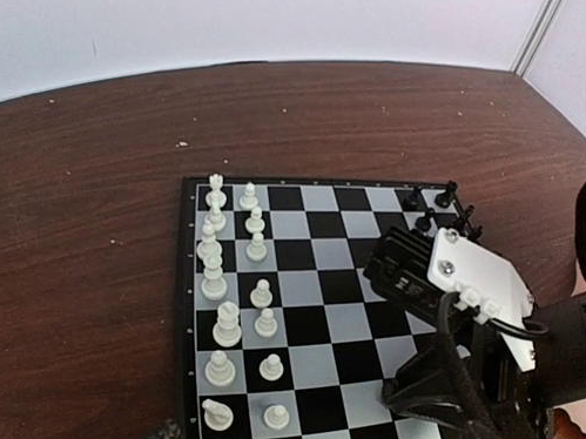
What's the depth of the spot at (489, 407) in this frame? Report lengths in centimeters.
15.7 centimeters.
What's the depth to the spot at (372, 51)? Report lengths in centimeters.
65.2 centimeters.
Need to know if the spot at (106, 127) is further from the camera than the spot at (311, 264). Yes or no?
Yes.
